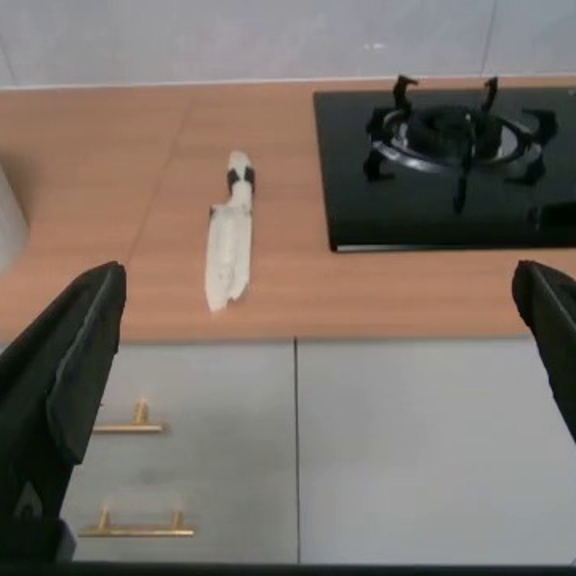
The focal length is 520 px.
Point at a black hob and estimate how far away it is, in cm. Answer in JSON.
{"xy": [527, 144], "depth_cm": 63.8}
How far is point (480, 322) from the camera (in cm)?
42.7
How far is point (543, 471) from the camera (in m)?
0.64
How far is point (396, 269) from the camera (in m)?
0.47
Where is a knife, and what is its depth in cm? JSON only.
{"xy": [231, 247], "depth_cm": 48.1}
